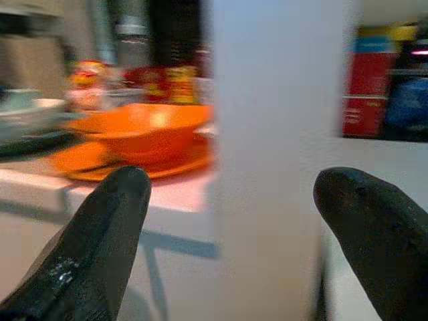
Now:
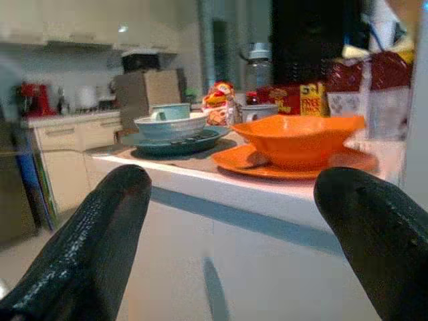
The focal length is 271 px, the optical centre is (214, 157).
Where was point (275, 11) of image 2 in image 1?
out of view
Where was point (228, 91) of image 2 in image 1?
[101, 70]
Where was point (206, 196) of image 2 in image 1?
[43, 207]
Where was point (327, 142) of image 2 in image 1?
[165, 141]
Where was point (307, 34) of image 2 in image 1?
[183, 11]
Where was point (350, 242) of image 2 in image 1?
on the gripper
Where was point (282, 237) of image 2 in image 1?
hidden
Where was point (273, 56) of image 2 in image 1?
[153, 32]
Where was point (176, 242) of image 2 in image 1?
[27, 254]
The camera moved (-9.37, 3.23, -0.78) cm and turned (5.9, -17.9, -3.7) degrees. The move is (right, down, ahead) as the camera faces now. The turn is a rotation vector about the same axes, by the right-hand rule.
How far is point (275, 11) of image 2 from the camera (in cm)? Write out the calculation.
In image 1: out of view, so can't triangulate
Depth ≈ 84.1 cm
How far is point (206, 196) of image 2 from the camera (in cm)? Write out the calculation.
In image 1: (43, 207)
Lens distortion: small
With the camera's turn undone = (43, 207) rotated by (-5.9, 17.9, 3.7) degrees = (139, 221)
Disparity in x = 139 - 206 = -67 px
Pixels from centre = 139 - 214 = -75 px
Depth = (focal length * move right - pixels from centre * move ahead) / disparity = (271 * (-9.37) - (-75) * (-0.78)) / (-67) = (-2539.27 - 58.5) / (-67) = -2597.77 / (-67) = 38.8 cm
